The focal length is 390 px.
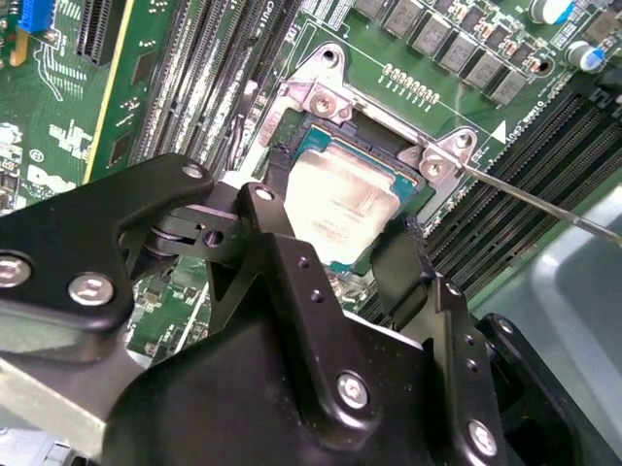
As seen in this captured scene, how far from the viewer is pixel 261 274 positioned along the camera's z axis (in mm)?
85

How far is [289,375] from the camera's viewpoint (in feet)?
0.220

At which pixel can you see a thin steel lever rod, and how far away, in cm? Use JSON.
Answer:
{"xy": [544, 206], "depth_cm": 10.2}

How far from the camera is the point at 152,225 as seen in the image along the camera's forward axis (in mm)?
91

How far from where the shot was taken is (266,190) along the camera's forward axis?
109 millimetres

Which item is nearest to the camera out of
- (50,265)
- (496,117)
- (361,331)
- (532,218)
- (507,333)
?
(50,265)

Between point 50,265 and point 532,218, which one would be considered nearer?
point 50,265

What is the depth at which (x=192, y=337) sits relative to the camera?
0.209 m

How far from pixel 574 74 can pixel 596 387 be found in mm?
103

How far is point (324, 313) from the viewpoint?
7.4 cm

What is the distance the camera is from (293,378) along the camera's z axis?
0.066 meters

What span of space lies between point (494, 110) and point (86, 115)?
0.146 metres

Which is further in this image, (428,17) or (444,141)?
(444,141)

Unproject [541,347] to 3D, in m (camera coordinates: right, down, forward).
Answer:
(0.091, 0.045, 0.149)

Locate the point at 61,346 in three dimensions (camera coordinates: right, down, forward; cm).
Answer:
(-3.7, 1.7, 5.7)

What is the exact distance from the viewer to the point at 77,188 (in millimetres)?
77

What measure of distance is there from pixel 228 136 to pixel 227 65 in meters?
0.025
